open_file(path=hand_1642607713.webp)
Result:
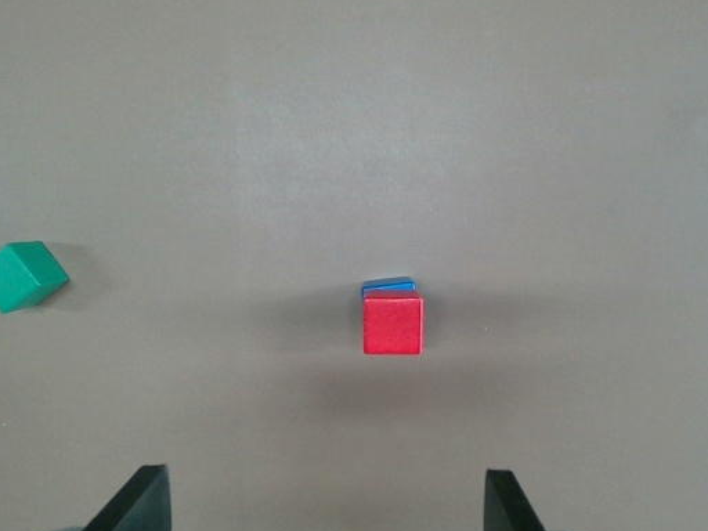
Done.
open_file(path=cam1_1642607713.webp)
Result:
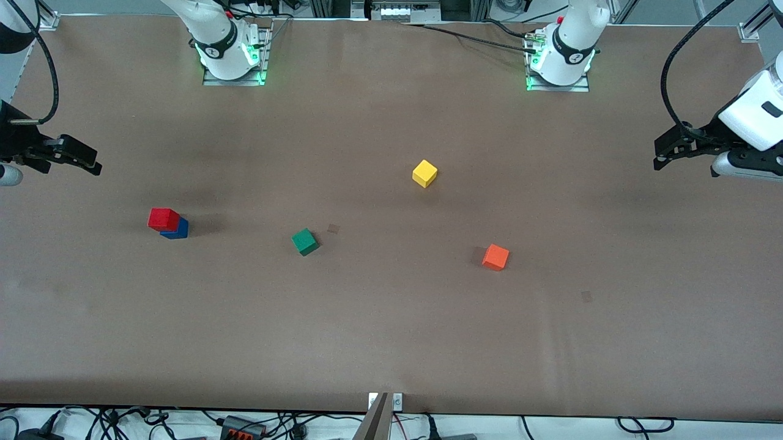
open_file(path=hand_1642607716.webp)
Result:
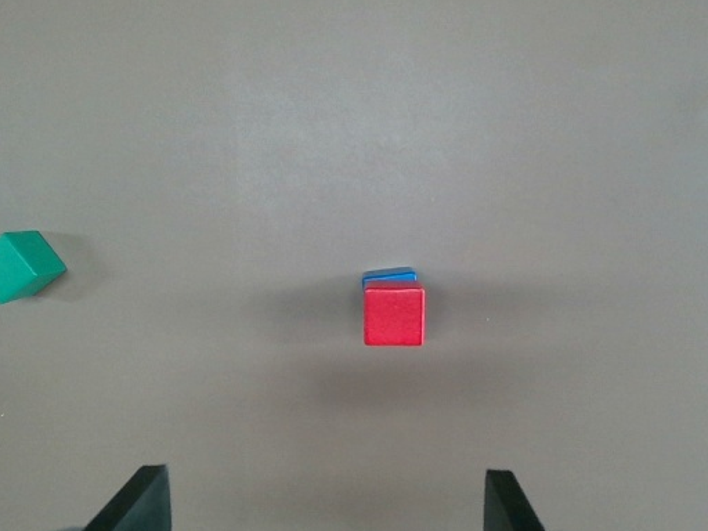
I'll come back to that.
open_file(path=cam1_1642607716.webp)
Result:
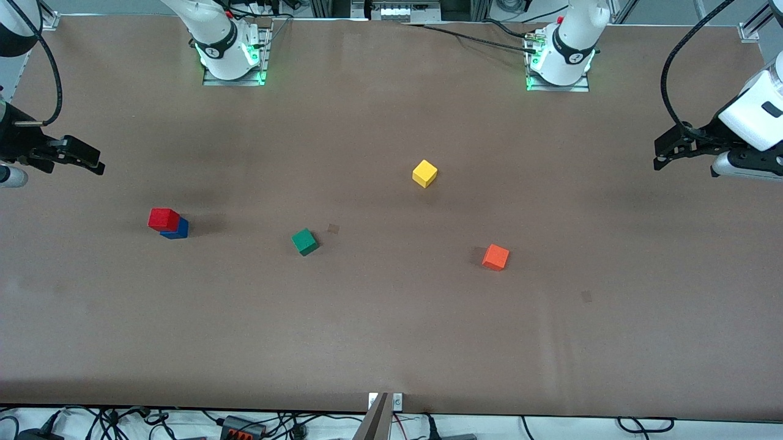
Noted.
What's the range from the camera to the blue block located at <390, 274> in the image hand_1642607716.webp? ~49 centimeters.
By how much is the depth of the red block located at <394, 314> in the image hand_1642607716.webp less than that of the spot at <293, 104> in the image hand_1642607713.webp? 8 centimeters.
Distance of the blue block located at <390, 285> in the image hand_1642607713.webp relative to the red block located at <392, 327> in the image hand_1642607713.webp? ~6 centimeters.
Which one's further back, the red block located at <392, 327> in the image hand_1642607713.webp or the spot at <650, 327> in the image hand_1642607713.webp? The spot at <650, 327> in the image hand_1642607713.webp.
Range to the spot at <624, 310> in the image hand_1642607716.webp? ~53 centimeters.
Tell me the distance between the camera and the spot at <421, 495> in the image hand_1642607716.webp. ~56 centimeters.
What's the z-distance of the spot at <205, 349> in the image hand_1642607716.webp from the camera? ~55 centimeters.
